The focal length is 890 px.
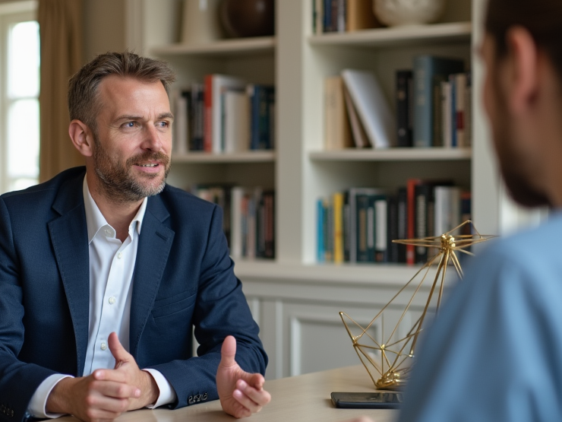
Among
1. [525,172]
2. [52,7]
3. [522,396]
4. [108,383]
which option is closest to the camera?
[522,396]

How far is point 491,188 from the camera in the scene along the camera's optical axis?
118 inches

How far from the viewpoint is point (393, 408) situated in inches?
63.5

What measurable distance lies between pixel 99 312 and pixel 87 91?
0.56 metres

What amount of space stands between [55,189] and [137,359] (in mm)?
452

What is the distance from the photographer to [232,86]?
3.78 meters

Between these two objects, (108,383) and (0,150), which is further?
(0,150)

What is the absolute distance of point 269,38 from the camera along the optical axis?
11.6 ft

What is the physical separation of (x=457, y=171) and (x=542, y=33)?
109 inches

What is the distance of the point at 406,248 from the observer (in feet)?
10.8

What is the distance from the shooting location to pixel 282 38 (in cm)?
343

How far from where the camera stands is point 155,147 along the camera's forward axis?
83.9 inches

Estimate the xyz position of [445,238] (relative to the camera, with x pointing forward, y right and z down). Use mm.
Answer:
(1705, 317, 53)

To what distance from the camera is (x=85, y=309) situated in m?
1.92

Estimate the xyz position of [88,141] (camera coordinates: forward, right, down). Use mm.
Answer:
(2203, -478, -172)

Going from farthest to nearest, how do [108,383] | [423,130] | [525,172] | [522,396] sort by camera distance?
1. [423,130]
2. [108,383]
3. [525,172]
4. [522,396]

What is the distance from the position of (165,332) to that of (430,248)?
144cm

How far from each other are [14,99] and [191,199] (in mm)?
3817

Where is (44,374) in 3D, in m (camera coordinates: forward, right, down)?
(1.64, -0.44, 0.30)

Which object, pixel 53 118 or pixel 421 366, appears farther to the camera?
pixel 53 118

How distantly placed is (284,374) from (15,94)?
10.2ft

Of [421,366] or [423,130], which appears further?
[423,130]

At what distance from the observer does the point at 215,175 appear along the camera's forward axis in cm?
406
